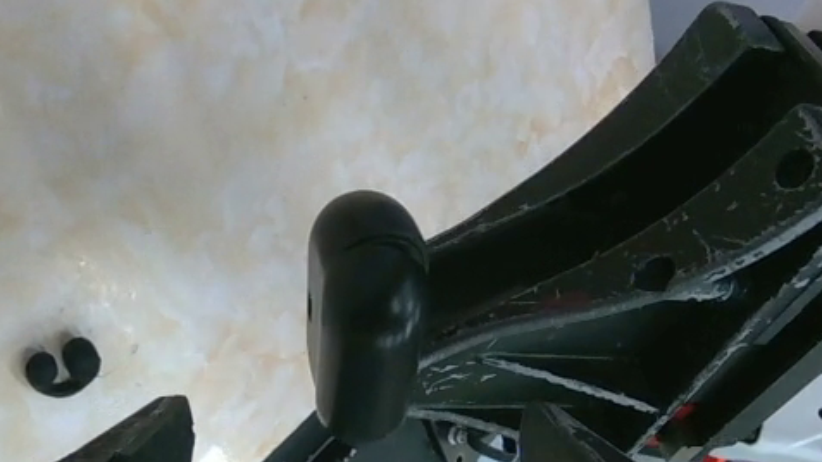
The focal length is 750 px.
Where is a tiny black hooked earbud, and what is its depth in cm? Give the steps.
Position in the image: (81, 357)
Edge pixels: (30, 382), (99, 357)
Span in pixels = √((99 − 30)² + (382 − 357)²) = 73 px
Real span ≈ 2.7 cm
Depth = focal length × real span / span in pixels = 750 × 2.7 / 73 = 27.7 cm
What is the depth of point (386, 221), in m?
0.160
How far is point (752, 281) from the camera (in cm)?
16.0
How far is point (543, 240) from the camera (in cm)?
19.0
